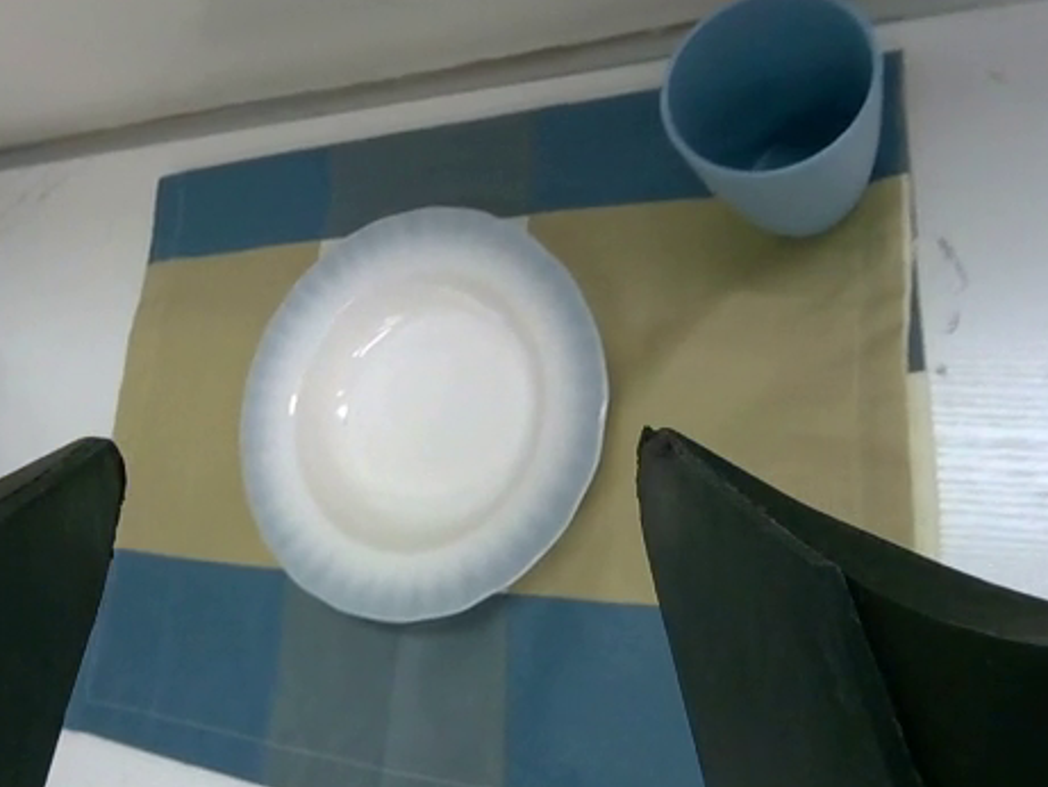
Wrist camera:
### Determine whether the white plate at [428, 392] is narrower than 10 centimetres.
no

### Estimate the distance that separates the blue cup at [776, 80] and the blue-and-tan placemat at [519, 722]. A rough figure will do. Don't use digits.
thirty-one centimetres

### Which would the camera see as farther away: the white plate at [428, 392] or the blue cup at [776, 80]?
the white plate

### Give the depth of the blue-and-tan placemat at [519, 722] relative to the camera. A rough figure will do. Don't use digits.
forty-one centimetres

